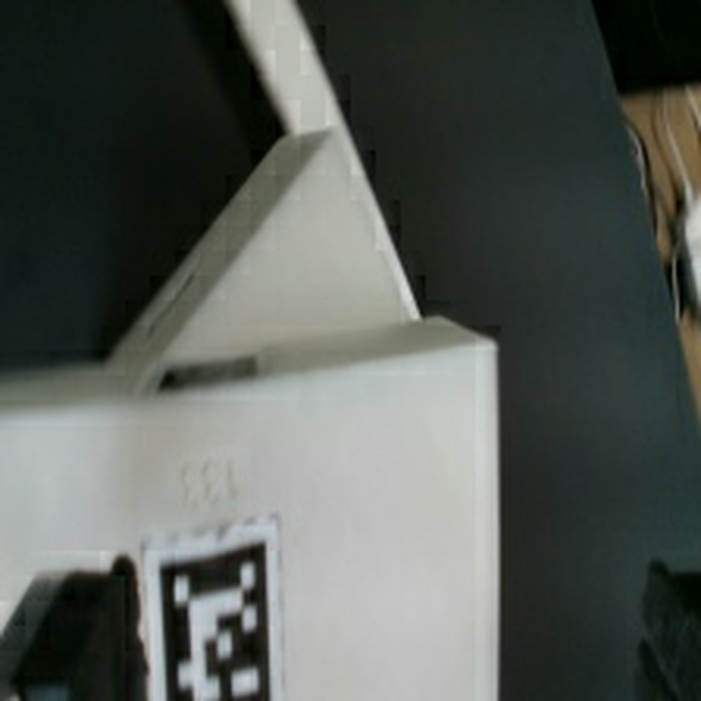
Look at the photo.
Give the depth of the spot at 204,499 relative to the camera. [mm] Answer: 94 mm.
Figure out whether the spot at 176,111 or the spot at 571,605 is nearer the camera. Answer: The spot at 176,111.
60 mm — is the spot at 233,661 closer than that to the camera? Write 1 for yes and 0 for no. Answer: 0
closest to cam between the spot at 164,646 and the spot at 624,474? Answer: The spot at 164,646.
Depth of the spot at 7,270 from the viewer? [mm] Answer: 230 mm.
